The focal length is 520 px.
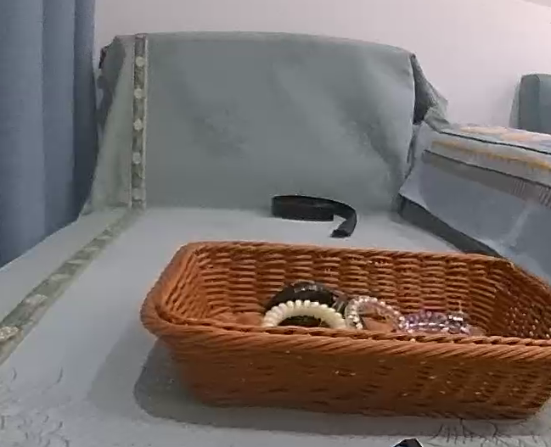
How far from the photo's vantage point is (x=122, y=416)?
0.908 feet

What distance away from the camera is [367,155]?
1.255 meters

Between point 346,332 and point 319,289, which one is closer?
point 346,332

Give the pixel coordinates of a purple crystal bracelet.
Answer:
[436,326]

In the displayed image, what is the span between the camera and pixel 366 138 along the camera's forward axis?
125.9 centimetres

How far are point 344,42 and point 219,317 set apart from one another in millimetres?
1051

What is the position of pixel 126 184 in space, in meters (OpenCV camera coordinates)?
(-0.343, -0.096, 1.189)

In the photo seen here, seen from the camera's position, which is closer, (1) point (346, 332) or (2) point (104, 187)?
(1) point (346, 332)

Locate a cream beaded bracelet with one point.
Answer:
(305, 310)

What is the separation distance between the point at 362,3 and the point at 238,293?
47.82 inches

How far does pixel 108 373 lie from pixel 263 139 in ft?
3.146

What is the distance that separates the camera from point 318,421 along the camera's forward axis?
288 mm

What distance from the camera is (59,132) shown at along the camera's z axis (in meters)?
1.131

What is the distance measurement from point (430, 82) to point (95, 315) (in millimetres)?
1282

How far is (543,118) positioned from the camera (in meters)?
1.376

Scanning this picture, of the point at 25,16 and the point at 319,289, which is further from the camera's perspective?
the point at 25,16

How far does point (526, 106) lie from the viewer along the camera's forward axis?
144.3 centimetres

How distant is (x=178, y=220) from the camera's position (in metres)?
0.984

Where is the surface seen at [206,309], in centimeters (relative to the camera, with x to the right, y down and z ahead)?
(-5.3, 6.6, 39.9)

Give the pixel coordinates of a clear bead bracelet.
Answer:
(368, 309)

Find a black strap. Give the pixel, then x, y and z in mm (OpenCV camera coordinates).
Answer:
(313, 209), at (82, -30, 1120)
